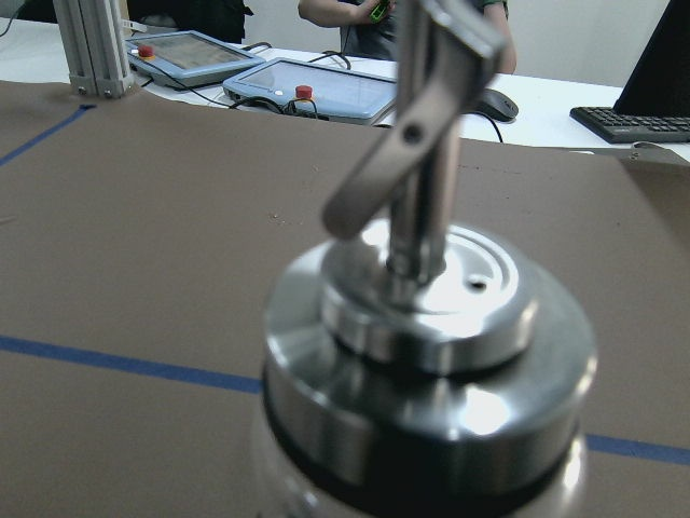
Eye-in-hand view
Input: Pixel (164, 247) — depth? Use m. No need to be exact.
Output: 0.38
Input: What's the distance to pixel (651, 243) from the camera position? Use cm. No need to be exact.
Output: 44
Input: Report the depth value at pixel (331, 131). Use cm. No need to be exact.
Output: 58
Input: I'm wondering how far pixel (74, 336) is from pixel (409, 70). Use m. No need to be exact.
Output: 0.27
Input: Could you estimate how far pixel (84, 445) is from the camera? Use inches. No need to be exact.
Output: 10
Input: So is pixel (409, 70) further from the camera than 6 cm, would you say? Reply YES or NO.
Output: YES
